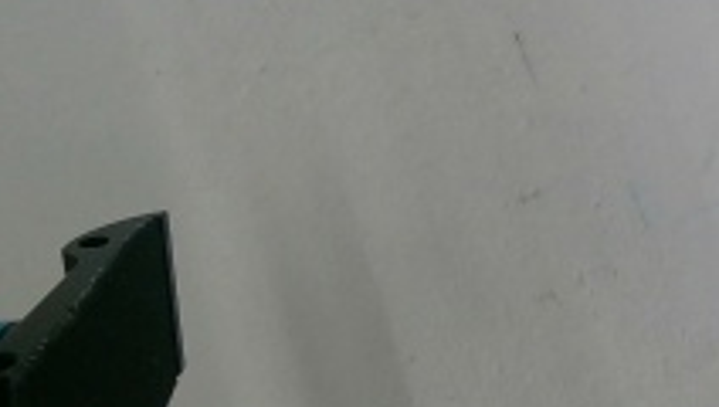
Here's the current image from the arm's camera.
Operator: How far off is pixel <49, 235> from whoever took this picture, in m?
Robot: 0.19 m
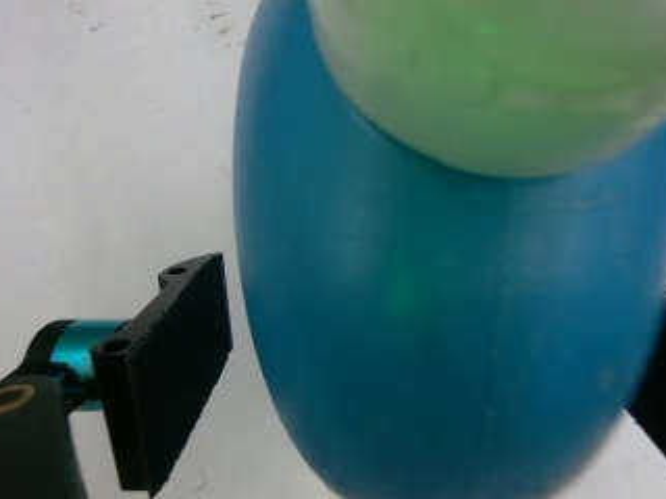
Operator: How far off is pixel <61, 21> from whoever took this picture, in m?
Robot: 0.25 m
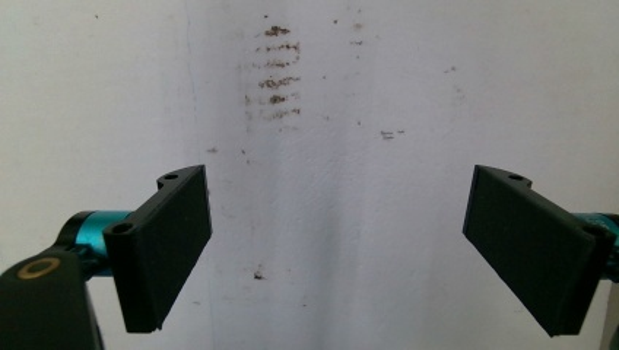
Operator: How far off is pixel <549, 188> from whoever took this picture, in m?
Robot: 0.22 m
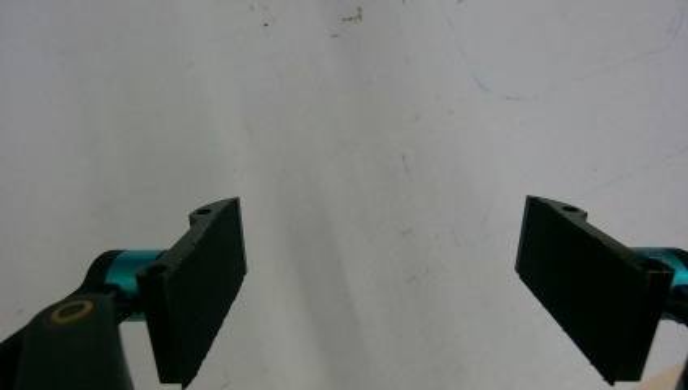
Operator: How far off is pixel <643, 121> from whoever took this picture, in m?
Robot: 0.24 m
